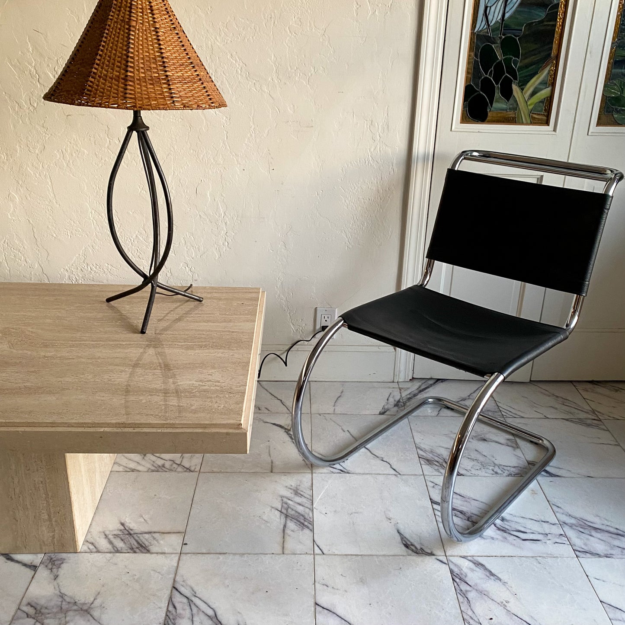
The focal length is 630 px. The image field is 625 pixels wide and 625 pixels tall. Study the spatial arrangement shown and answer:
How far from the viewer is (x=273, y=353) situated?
223 centimetres

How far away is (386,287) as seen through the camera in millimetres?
2156

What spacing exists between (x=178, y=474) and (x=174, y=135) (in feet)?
3.32

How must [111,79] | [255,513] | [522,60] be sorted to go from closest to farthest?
1. [111,79]
2. [255,513]
3. [522,60]

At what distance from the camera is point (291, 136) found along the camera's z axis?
194 cm

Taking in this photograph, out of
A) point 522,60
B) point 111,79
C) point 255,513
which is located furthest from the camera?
point 522,60

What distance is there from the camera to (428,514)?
1651 millimetres

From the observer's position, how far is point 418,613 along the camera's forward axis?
1363 mm

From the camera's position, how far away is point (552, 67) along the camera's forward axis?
193 cm

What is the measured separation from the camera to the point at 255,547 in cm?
153

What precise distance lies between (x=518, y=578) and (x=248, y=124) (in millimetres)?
1443

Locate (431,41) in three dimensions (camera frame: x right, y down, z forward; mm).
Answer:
(352, -800, 1854)

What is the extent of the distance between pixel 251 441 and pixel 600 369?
1.30 meters

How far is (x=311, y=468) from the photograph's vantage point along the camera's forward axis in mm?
1823

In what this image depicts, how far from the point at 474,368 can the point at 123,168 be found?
4.02 ft

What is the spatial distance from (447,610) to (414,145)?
4.30 feet

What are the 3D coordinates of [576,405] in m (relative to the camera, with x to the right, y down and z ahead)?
(0.91, 0.32, 2.17)

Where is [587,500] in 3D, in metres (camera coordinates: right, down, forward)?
(0.75, 0.51, 1.71)

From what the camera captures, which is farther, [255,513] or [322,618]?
[255,513]

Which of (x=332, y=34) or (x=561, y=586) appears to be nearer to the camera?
(x=561, y=586)

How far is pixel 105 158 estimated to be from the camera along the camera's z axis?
1936 millimetres

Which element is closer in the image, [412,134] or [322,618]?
[322,618]

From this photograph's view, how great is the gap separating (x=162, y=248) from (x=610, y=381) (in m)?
1.68
